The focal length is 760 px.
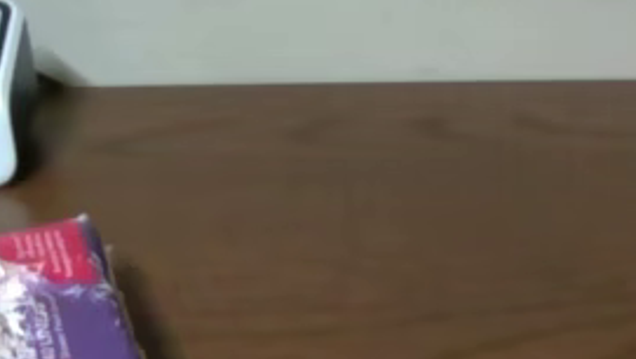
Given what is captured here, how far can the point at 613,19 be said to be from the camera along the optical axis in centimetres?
59.6

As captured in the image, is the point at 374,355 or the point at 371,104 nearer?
the point at 374,355

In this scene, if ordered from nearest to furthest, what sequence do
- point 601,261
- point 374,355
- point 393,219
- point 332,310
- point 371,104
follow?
point 374,355
point 332,310
point 601,261
point 393,219
point 371,104

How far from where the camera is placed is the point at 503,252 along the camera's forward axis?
40.9cm

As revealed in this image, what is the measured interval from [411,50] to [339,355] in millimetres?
327

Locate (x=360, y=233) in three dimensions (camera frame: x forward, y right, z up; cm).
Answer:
(42.7, 2.4, -3.1)

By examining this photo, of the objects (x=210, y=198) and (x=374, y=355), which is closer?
(x=374, y=355)

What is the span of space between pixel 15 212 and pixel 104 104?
0.154 metres

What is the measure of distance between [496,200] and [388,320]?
12.9 cm

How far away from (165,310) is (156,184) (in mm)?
126

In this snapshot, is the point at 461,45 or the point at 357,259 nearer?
the point at 357,259

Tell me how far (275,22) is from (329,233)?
0.229 m

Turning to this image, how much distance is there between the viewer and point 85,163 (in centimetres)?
50.5

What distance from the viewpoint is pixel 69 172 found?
19.51 inches

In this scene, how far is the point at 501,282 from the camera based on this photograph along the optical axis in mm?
386

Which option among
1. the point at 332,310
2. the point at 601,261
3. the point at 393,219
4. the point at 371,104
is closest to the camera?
the point at 332,310

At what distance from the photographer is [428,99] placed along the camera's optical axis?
0.583 m

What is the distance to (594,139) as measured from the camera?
52.5 centimetres

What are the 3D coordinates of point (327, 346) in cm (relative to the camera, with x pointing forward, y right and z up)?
(34.8, 0.5, -7.7)

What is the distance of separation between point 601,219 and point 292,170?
0.191m

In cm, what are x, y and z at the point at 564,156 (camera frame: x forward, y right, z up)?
(50.5, 16.4, 1.5)

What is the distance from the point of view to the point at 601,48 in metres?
0.608

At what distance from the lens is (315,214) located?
44.5 cm
